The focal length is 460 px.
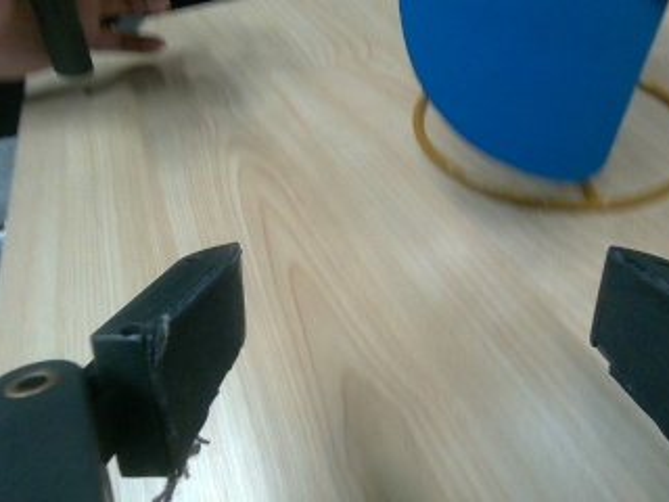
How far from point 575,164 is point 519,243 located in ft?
0.138

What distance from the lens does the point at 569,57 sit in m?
0.168

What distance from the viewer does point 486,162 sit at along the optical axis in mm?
240

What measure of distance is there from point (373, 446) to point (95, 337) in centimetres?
10.6

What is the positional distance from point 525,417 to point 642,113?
21.4cm

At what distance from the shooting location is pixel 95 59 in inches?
15.16

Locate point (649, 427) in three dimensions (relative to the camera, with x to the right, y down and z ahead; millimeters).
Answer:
(102, 57, 138)

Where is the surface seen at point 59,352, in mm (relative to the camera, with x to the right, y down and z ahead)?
(-107, 40, 187)

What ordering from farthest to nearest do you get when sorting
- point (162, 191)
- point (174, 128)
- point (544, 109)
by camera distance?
1. point (174, 128)
2. point (162, 191)
3. point (544, 109)

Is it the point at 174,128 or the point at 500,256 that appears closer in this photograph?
the point at 500,256

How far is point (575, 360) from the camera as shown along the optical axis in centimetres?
15.7

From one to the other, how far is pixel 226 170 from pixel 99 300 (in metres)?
0.097

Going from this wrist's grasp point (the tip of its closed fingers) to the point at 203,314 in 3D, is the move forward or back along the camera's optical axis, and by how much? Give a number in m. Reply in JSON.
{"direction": "back", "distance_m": 0.031}

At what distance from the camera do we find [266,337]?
0.181 metres

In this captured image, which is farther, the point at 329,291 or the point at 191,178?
the point at 191,178

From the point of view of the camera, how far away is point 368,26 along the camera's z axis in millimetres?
388

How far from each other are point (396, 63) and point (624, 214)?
7.88 inches

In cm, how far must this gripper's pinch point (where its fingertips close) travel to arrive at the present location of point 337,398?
6.8

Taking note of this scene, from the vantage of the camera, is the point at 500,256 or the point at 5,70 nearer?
the point at 500,256

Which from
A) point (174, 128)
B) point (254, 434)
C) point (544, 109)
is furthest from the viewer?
point (174, 128)

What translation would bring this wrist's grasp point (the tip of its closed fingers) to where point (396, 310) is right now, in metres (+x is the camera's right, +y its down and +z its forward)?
(0.007, 0.018, 0.071)

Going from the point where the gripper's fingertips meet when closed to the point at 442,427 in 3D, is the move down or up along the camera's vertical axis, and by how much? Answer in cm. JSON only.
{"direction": "down", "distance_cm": 5.2}

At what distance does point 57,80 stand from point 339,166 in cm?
25.5

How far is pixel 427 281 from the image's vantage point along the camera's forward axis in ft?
0.623

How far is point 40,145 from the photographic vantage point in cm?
30.0

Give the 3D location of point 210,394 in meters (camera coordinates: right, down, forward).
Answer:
(-0.022, 0.026, 0.084)

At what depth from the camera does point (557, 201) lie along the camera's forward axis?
0.208 m
